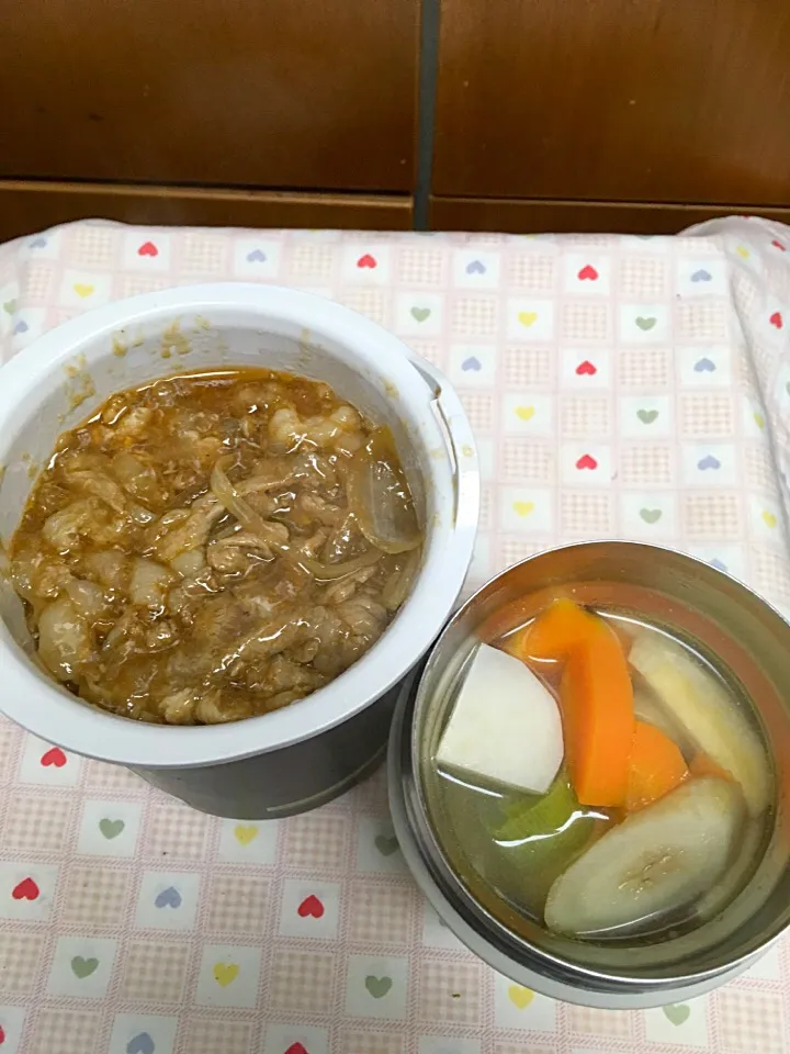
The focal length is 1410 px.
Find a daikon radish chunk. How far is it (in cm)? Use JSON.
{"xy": [504, 725], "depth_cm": 34.2}
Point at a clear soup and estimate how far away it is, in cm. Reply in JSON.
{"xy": [587, 804], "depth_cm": 34.1}
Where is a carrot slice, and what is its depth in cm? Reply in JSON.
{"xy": [597, 717], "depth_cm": 34.0}
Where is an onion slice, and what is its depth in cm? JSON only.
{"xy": [273, 535], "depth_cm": 34.2}
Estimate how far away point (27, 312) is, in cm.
43.8
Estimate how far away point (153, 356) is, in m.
0.357
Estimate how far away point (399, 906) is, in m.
0.359
